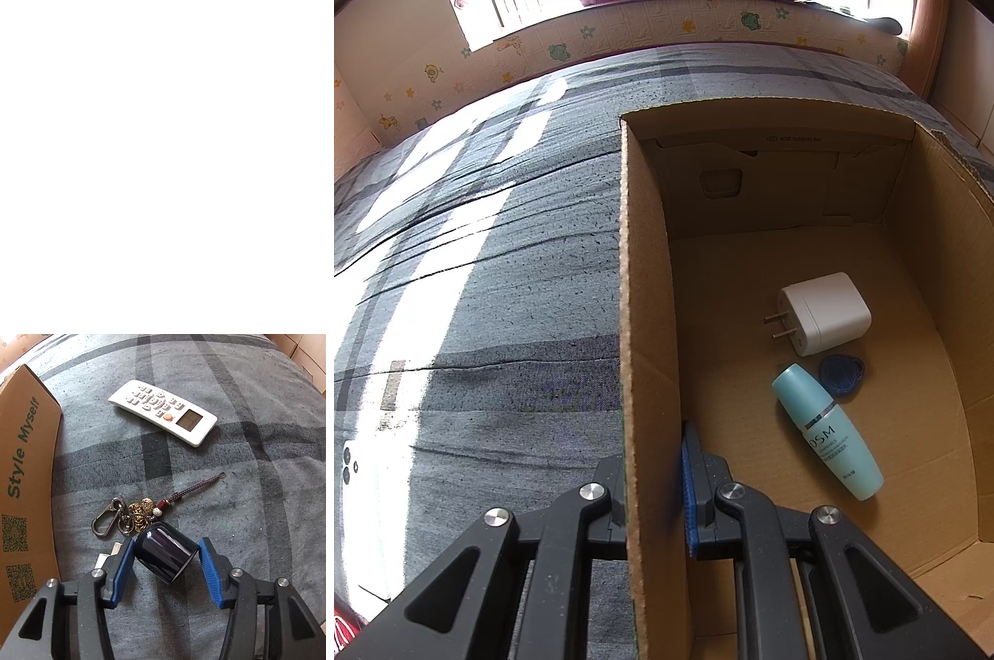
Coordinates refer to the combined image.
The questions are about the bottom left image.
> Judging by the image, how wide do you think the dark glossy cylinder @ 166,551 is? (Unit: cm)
4.1
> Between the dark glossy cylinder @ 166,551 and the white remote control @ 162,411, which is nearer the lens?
dark glossy cylinder
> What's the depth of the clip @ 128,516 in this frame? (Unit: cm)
15.3
